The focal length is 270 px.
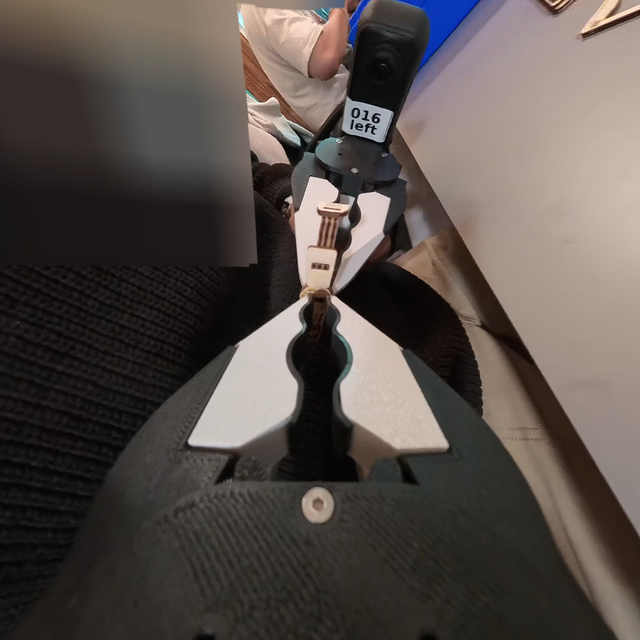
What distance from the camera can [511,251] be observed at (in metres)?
0.147

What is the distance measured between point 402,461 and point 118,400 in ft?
0.428

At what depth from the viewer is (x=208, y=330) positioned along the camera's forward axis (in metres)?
0.163

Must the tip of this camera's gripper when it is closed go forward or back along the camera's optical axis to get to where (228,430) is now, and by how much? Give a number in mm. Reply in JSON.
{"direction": "back", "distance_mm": 85}

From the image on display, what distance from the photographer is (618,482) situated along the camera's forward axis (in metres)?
0.083

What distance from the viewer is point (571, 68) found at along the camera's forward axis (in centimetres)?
17.5

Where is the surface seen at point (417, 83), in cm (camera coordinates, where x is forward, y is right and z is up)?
(37.3, 13.6, 32.9)

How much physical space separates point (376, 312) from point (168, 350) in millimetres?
163

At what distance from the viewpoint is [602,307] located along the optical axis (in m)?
0.106

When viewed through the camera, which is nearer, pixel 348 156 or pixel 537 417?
pixel 537 417

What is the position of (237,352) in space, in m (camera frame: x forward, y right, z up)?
(0.092, -0.028, -0.011)

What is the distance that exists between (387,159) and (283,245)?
113 mm

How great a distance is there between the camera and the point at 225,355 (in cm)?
9.1

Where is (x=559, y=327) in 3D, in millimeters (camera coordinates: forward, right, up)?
(114, 102, -3)

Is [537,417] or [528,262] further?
[537,417]

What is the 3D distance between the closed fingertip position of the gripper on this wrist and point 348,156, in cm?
13.9

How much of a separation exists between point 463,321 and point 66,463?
0.885 feet

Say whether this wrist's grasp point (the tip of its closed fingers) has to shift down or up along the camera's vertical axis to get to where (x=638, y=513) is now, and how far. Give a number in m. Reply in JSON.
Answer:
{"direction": "down", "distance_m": 0.071}

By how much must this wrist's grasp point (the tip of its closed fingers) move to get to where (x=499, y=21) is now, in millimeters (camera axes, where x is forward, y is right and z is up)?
(121, 183, 291)

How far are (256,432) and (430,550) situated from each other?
42mm

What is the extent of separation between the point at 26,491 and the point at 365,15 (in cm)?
29.3

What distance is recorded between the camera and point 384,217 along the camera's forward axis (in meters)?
0.196

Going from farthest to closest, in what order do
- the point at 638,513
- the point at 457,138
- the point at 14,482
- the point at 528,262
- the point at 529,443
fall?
the point at 457,138 → the point at 529,443 → the point at 528,262 → the point at 14,482 → the point at 638,513

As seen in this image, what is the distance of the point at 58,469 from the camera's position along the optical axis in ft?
0.364

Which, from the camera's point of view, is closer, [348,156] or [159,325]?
[159,325]

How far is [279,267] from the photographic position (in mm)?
222

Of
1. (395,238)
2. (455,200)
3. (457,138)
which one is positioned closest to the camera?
(455,200)
